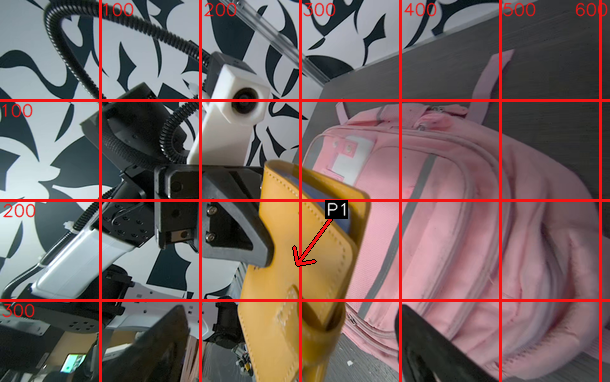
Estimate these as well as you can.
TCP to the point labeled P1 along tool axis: 2 cm
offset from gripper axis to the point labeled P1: 0 cm right and 1 cm up
